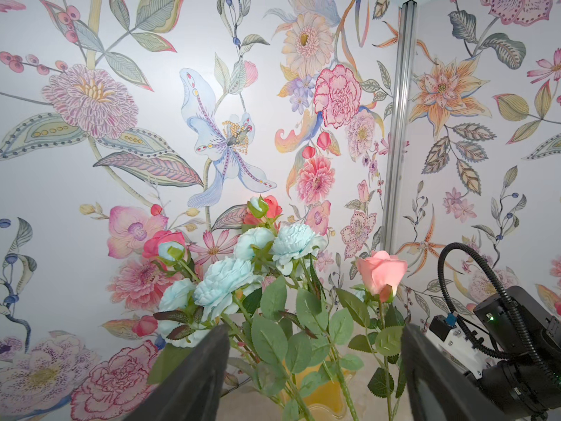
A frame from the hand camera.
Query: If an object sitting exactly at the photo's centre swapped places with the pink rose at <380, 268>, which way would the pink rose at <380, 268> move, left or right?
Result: left
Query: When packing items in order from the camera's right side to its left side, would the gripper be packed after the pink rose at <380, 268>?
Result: yes
